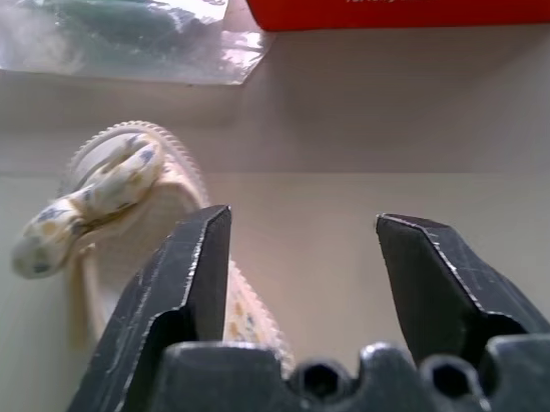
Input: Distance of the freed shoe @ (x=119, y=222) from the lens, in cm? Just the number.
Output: 15.0
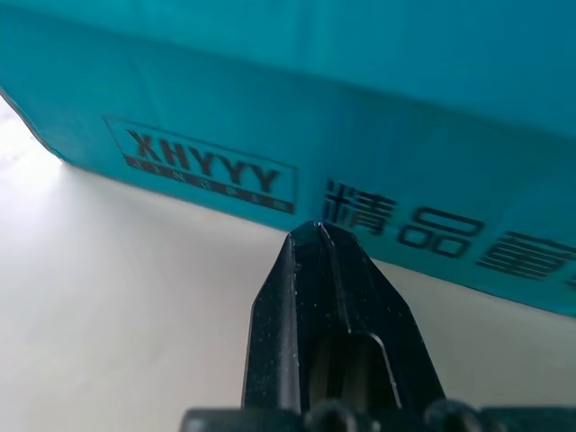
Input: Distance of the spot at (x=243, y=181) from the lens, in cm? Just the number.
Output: 10.4
